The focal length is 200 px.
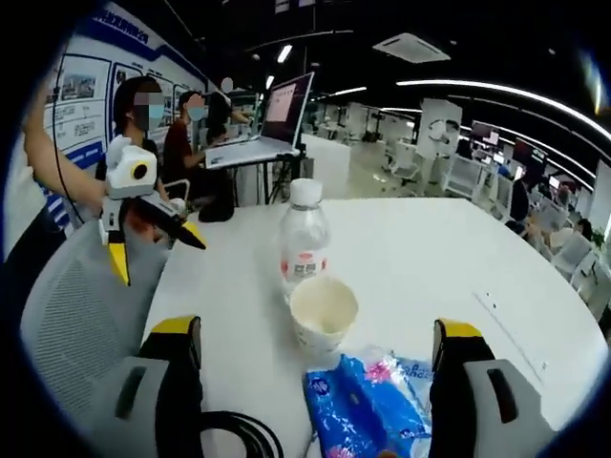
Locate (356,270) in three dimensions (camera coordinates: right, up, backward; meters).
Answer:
(0.076, -0.069, -0.356)

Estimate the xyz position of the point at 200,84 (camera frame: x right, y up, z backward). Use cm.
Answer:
(-270.6, 354.3, -324.3)

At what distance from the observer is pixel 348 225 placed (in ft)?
1.64

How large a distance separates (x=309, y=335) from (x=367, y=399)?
8.5cm

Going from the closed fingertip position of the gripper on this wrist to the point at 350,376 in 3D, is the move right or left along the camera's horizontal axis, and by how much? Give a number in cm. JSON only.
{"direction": "right", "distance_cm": 2.3}

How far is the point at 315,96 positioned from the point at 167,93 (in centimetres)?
366.2

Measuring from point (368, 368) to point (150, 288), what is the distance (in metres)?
0.37

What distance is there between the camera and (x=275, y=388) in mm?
171

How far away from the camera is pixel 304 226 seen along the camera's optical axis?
8.13 inches

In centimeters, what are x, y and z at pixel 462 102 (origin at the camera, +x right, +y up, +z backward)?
(374.9, 330.0, -322.9)

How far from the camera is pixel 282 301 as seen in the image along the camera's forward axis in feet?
0.94

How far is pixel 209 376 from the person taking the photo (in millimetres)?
168

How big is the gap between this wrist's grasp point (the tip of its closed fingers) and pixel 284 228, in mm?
118

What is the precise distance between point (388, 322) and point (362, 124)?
5326 millimetres

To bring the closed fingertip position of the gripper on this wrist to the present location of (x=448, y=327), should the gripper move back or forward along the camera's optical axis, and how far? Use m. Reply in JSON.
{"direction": "back", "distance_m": 0.045}

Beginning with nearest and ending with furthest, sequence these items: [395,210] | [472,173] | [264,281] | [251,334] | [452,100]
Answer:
[251,334]
[264,281]
[395,210]
[472,173]
[452,100]

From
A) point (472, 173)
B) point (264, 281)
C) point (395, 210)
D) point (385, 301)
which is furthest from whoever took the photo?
point (472, 173)

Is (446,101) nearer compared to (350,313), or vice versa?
(350,313)

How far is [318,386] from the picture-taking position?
167 mm

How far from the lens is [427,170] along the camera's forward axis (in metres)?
2.86

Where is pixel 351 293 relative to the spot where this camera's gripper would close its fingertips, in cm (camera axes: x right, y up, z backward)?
(2.8, -0.8, -7.4)

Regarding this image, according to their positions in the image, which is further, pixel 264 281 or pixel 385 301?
pixel 264 281

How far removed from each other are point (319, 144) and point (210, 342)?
78.29 inches

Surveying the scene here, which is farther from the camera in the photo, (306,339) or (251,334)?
(251,334)

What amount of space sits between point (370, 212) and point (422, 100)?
543.9 centimetres

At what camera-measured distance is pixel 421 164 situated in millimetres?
2930

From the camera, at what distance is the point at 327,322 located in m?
0.22
